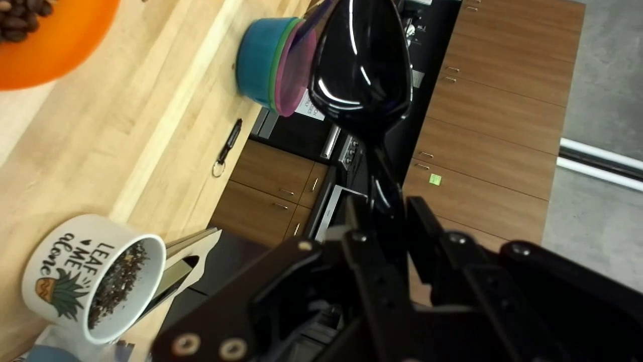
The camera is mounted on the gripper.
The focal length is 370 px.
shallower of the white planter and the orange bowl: orange bowl
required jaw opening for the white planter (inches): 3.5
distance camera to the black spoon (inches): 6.6
